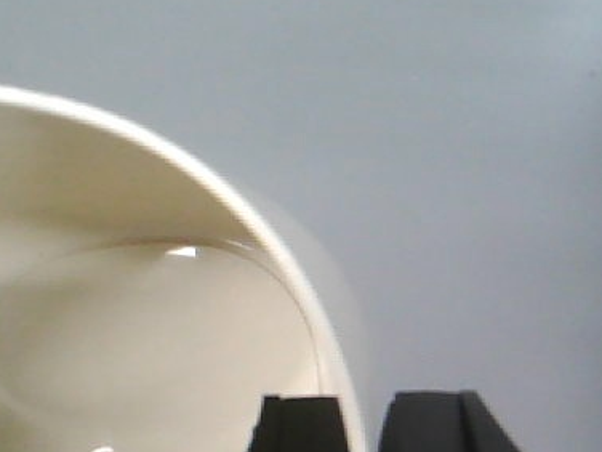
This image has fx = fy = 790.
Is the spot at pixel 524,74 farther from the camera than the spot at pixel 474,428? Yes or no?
Yes

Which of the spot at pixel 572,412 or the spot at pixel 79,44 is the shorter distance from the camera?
The spot at pixel 572,412

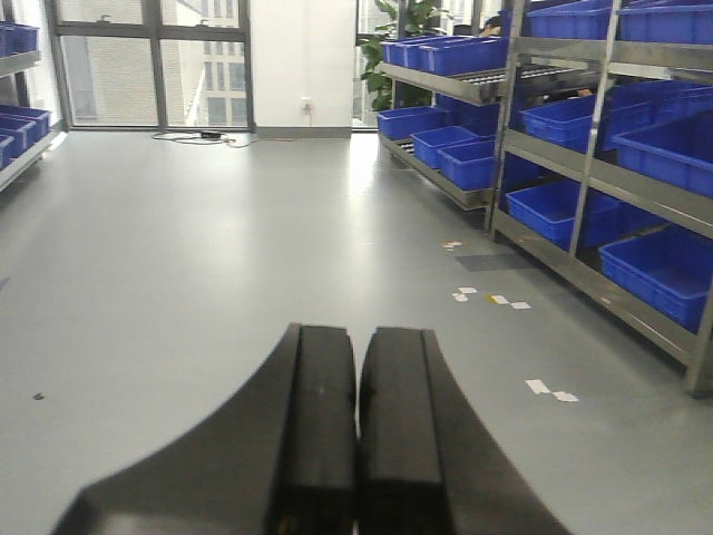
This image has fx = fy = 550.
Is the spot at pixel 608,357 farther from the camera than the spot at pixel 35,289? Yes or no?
No

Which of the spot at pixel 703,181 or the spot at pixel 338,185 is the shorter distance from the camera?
The spot at pixel 703,181

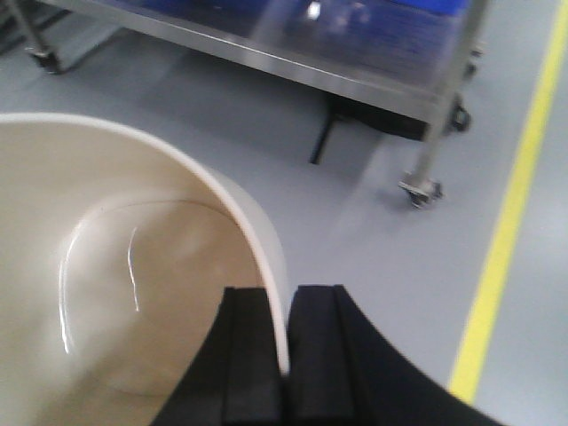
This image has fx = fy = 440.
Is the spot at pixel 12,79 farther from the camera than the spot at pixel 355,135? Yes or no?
Yes

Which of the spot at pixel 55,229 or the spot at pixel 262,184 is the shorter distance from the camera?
The spot at pixel 55,229

